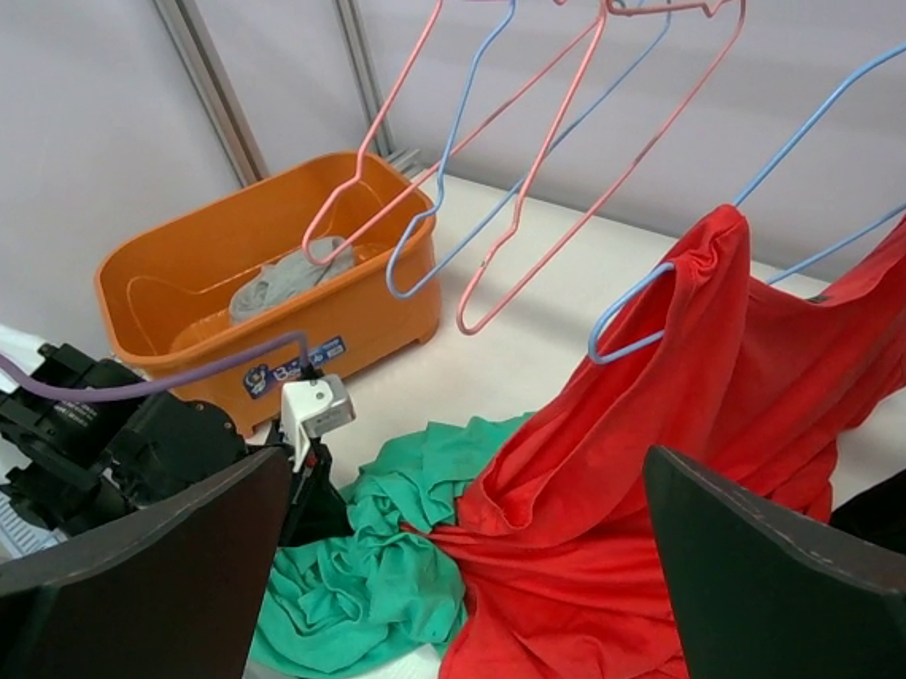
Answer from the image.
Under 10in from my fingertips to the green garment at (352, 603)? no
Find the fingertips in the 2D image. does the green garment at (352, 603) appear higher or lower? lower
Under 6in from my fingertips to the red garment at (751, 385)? no
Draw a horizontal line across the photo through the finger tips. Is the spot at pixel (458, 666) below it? yes
